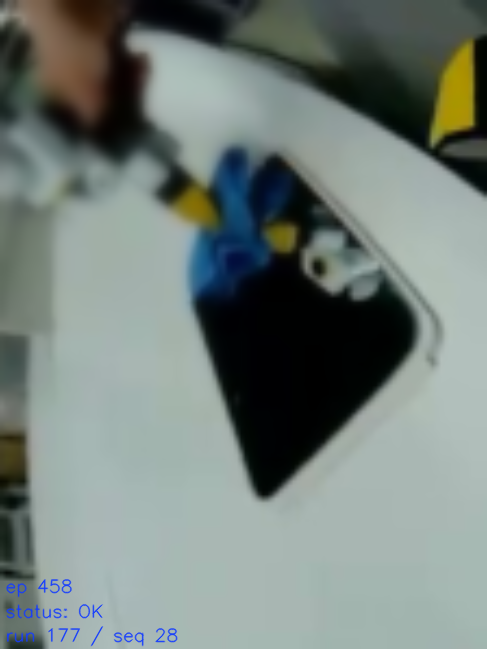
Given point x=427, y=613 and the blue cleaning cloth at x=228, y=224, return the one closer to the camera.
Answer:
Point x=427, y=613.
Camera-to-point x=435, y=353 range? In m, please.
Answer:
Approximately 0.212 m.
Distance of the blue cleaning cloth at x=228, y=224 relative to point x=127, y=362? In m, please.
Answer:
Approximately 0.289 m.
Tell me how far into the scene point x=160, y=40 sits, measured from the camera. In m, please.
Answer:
Approximately 0.909 m.
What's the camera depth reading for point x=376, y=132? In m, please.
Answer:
Approximately 0.280 m.
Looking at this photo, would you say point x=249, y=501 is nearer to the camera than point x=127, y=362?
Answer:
Yes.
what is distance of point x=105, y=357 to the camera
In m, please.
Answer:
Approximately 0.679 m.
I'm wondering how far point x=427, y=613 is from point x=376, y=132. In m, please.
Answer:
Approximately 0.281 m.
